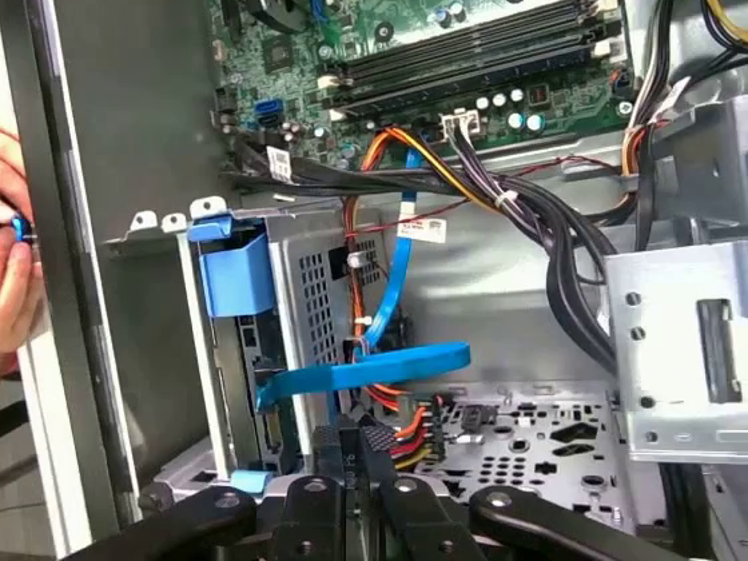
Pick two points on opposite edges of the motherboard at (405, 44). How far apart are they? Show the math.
Physical size ≈ 25.0 cm
Endpoints: (213, 44), (625, 44)
Size in pixels = 625 - 213 = 412 px
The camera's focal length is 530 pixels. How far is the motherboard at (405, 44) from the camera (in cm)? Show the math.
Depth = focal length × physical size / size in pixels = 530 × 25.0 / 412 = 32.2 cm
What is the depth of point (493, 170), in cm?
30.3
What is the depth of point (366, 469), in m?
0.128
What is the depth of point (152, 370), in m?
0.274
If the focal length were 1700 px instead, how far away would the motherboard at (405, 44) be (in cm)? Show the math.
Depth = focal length × physical size / size in pixels = 1700 × 25.0 / 412 = 103.2 cm
